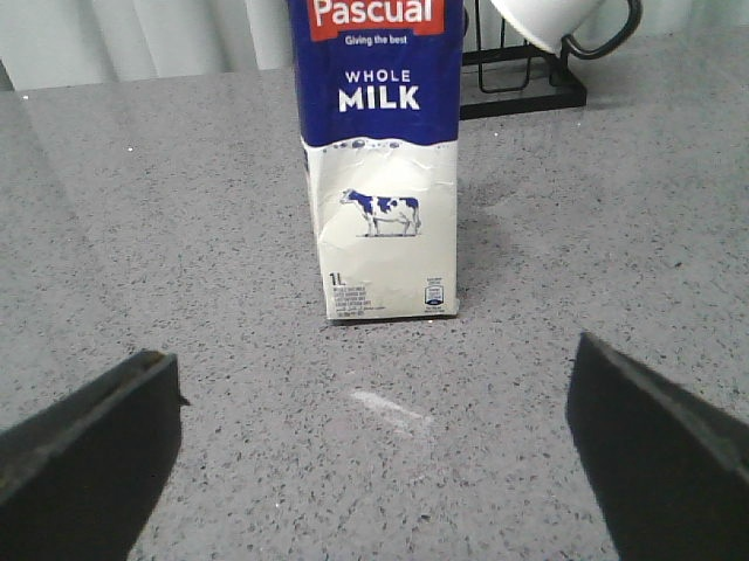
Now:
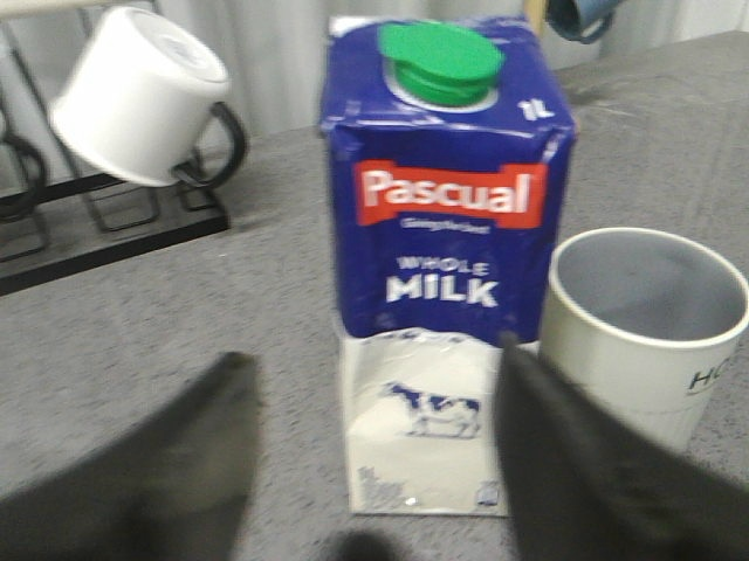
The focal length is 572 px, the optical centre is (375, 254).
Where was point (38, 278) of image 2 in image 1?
hidden
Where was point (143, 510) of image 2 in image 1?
on the gripper
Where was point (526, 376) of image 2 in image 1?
on the gripper
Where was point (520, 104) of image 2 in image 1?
out of view
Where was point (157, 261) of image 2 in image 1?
[522, 121]
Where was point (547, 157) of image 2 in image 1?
out of view
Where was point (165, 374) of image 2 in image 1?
[539, 196]
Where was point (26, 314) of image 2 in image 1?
hidden
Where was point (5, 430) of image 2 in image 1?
hidden
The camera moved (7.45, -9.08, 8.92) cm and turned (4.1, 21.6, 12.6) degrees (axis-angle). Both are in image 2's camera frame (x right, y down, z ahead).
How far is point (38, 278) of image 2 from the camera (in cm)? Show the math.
In image 1: hidden, so can't triangulate
Depth ≈ 41.7 cm
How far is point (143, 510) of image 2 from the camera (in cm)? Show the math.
In image 1: it moves with the camera, so can't triangulate
Depth ≈ 6.8 cm
